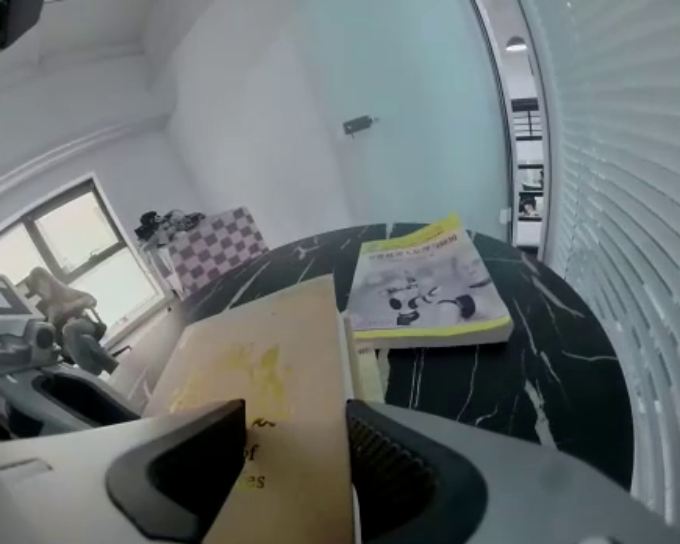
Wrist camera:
Operator: Please tell me the depth of the tan cover at [254, 360] as seen from the camera.
Robot: 0.11 m.
